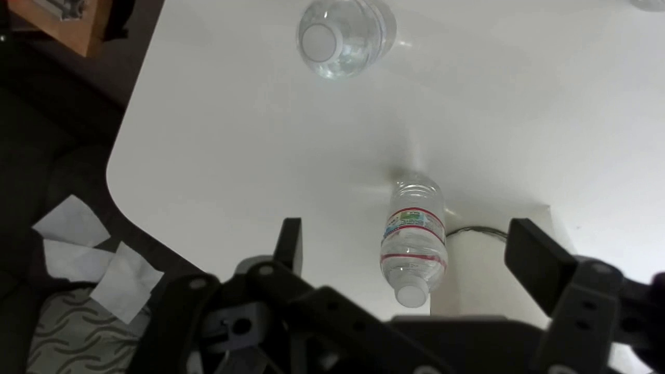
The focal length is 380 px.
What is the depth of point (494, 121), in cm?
43.2
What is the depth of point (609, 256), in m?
0.472
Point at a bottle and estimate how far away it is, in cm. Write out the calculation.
Position in the image: (414, 253)
Endpoints: (383, 239), (444, 239)
Size in the image = 444 - 383 = 61 px
Actual size ≈ 5.9 cm
Depth = focal length × actual size / size in the image = 380 × 5.9 / 61 = 36.8 cm
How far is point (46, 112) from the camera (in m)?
1.204
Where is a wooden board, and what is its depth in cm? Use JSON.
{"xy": [79, 34], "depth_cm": 56.2}
